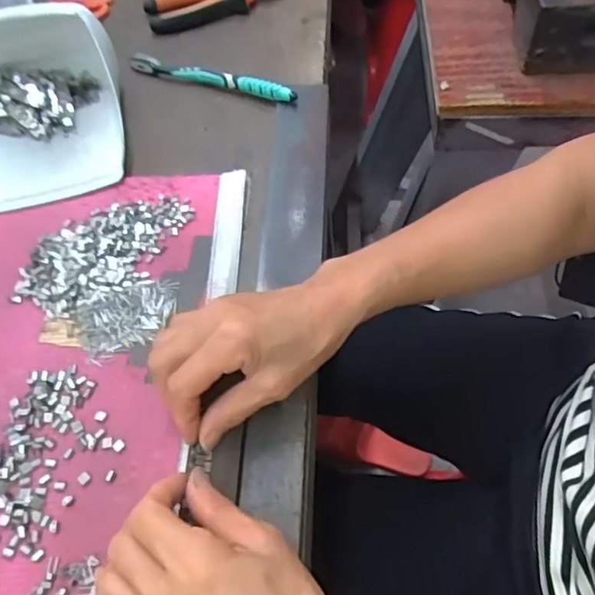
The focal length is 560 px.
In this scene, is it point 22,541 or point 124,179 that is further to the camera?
point 124,179

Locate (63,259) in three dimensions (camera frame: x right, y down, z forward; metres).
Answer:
(-0.181, -0.030, 0.444)

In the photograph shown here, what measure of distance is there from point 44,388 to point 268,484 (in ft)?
0.55

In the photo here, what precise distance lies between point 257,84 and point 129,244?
8.10 inches

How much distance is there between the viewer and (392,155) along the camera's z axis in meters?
1.02

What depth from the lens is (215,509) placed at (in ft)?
1.02

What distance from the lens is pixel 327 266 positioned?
36.7 cm

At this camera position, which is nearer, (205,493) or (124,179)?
(205,493)

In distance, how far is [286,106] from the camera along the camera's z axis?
0.53 m

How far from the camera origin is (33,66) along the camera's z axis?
558 millimetres

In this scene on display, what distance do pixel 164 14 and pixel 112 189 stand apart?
24.8 centimetres

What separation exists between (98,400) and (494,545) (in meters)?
0.38

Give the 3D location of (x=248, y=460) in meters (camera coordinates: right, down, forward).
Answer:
(-0.031, 0.104, 0.368)

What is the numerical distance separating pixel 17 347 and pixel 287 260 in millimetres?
206

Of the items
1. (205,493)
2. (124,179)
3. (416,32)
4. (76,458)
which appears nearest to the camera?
(205,493)

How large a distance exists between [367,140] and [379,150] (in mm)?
37

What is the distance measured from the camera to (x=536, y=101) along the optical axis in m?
0.56

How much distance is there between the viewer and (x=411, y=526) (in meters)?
0.56

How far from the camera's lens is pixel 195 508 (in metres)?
0.31

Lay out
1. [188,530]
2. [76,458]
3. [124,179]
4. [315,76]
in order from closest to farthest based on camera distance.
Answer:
[188,530], [76,458], [124,179], [315,76]

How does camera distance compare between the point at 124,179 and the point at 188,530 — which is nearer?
the point at 188,530

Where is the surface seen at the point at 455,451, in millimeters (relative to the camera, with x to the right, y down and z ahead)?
(163, 157, 572)

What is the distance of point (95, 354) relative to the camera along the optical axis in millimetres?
409
